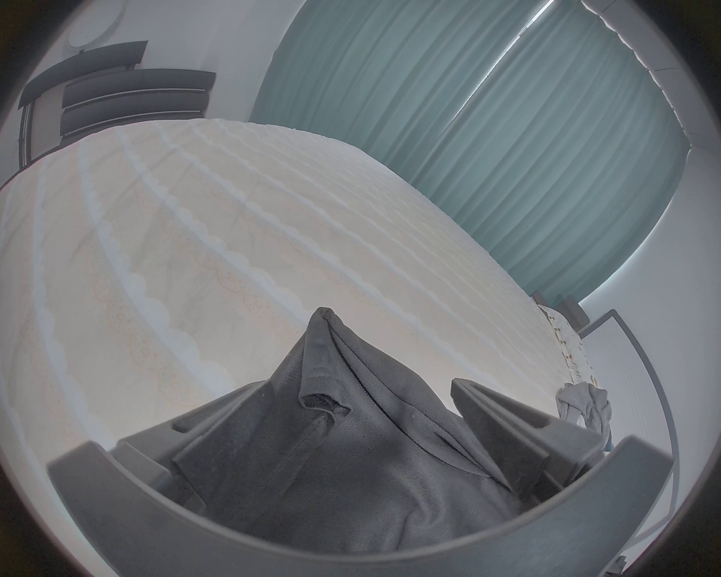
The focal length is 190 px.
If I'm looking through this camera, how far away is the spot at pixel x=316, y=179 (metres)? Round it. 0.34 m
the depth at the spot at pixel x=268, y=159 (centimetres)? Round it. 30 cm
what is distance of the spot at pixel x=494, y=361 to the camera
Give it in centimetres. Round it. 26 cm
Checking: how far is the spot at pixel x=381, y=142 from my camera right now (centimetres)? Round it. 115 cm
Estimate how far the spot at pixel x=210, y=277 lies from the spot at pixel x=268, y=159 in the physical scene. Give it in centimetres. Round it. 29 cm
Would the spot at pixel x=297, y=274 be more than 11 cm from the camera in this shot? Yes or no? yes
